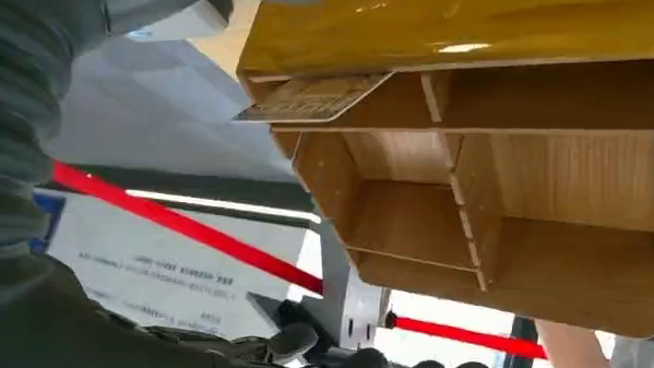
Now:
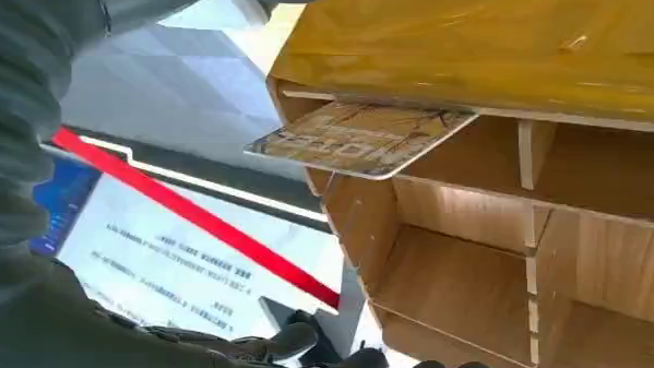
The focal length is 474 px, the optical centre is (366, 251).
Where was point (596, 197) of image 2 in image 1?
[483, 118]
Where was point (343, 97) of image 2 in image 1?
[297, 75]
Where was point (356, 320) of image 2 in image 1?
[341, 299]
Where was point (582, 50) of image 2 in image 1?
[456, 17]
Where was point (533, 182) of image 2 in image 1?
[440, 116]
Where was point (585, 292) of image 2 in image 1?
[510, 207]
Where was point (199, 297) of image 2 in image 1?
[184, 310]
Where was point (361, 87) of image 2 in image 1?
[310, 66]
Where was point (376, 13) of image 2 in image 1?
[312, 10]
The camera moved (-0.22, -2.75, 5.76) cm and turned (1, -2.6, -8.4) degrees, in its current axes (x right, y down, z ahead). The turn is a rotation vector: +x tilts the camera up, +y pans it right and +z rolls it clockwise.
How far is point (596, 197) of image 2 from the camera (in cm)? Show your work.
Same point in image 1: (483, 118)
Lens distortion: small
With the camera's turn undone = (483, 118) rotated by (-1, 2.6, 8.4) degrees = (523, 145)
Disparity in x = 523 − 596 = -73 px
Pixels from centre = 523 − 366 = 157 px
Depth = (focal length × move right − pixels from centre × move ahead) / disparity = (474 × (-0.22) − 157 × 5.76) / (-73) = (-104.28 − 904.32) / (-73) = -1008.6 / (-73) = 13.8 cm
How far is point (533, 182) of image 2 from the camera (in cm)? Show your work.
Same point in image 1: (440, 116)
Lens distortion: small
With the camera's turn undone = (440, 116) rotated by (-1, 2.6, 8.4) degrees = (480, 138)
Disparity in x = 480 − 533 = -53 px
Pixels from centre = 480 − 366 = 114 px
Depth = (focal length × move right − pixels from centre × move ahead) / disparity = (474 × (-0.22) − 114 × 5.76) / (-53) = (-104.28 − 656.64) / (-53) = -760.92 / (-53) = 14.4 cm
